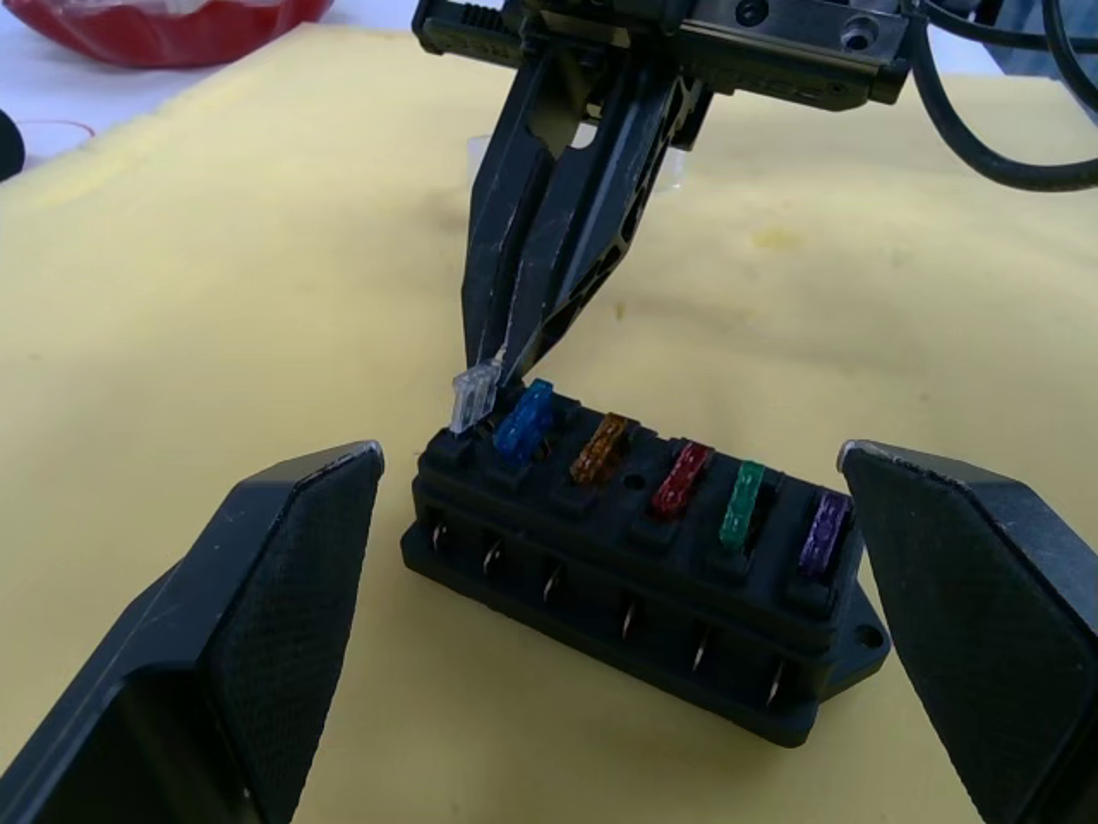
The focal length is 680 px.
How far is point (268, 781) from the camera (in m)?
0.065
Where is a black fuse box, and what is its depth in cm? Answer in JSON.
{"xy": [742, 636], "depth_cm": 12.6}
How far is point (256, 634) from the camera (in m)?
0.063
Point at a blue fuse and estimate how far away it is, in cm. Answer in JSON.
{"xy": [524, 428], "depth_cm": 14.5}
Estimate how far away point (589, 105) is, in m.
0.164
